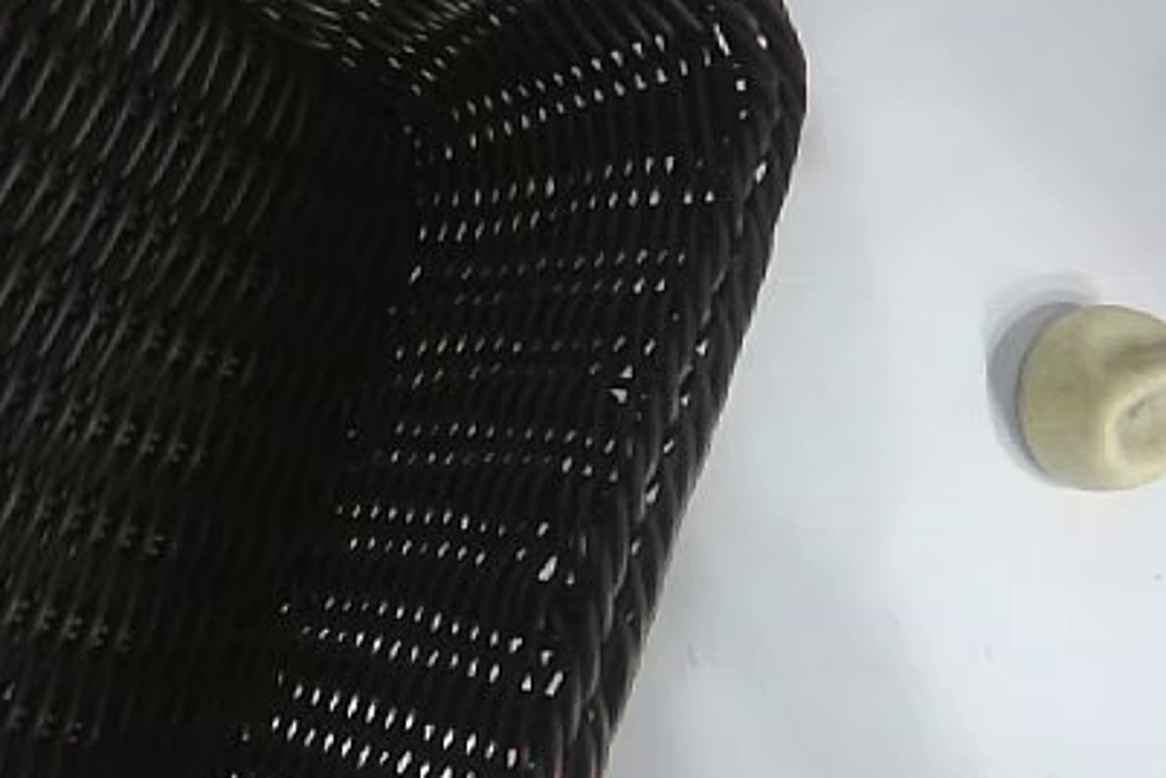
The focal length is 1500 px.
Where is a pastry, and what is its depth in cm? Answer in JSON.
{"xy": [1112, 396], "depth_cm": 42.0}
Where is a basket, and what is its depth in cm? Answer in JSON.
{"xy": [100, 465], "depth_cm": 30.5}
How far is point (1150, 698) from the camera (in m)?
0.489
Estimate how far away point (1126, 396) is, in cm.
41.9
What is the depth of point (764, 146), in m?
0.266
